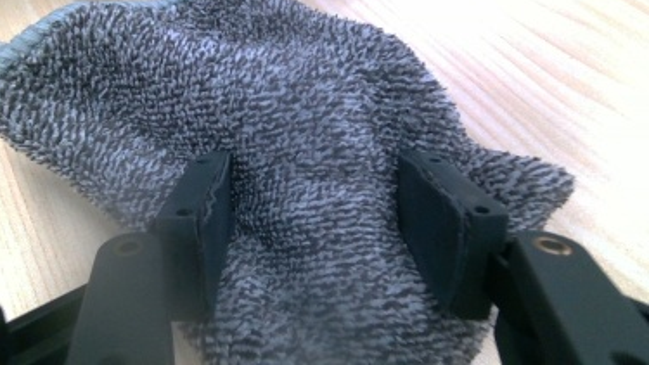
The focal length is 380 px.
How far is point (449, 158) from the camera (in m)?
0.097
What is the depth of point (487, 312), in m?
0.070
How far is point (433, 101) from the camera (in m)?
0.100
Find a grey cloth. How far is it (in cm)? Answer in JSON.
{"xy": [130, 85], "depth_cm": 10.1}
